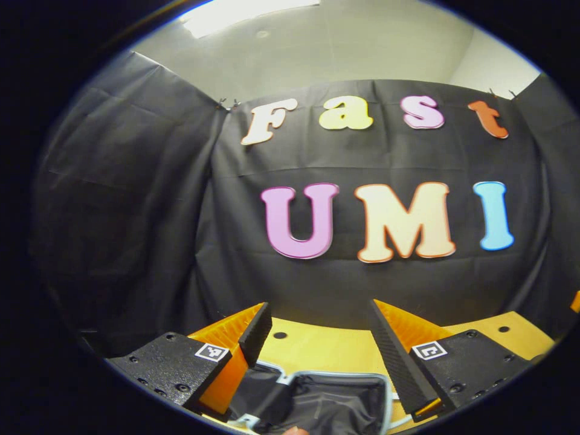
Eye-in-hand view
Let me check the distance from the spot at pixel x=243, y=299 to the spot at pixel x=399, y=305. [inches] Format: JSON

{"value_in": 21.3}

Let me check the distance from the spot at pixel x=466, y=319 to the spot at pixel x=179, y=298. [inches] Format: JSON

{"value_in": 43.8}

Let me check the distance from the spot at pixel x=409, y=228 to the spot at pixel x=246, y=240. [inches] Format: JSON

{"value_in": 20.4}

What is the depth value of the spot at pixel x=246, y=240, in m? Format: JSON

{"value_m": 0.657}

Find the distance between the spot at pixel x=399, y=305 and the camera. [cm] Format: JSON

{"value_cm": 42.4}

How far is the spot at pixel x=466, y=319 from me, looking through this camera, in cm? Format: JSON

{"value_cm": 31.3}

